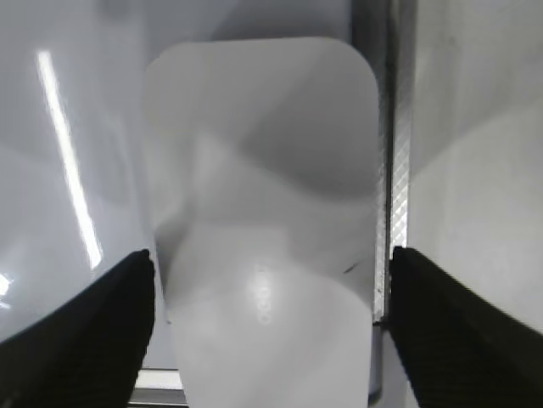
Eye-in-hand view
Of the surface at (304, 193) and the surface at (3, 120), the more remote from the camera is the surface at (3, 120).
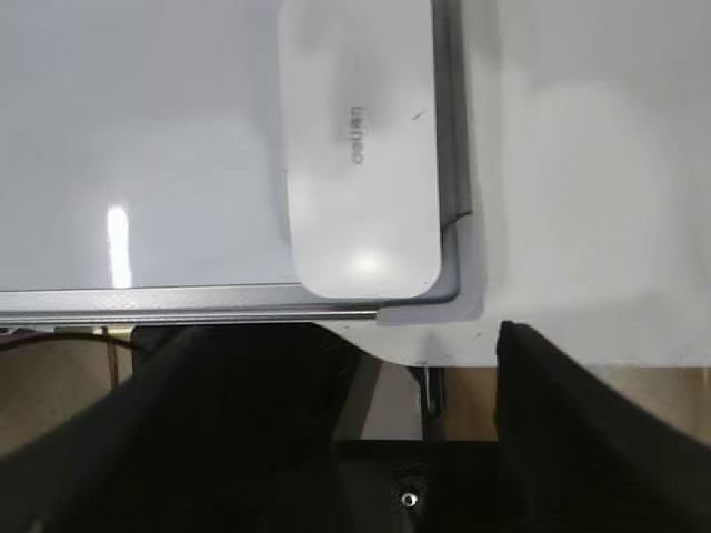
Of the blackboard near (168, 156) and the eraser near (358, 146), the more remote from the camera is the blackboard.
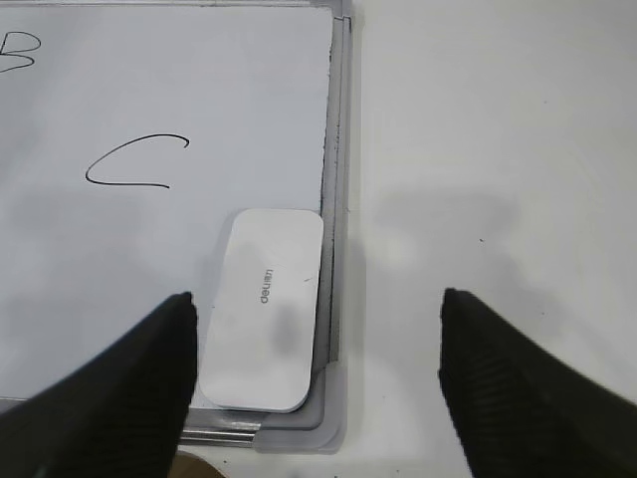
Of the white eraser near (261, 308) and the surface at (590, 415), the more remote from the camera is the white eraser near (261, 308).
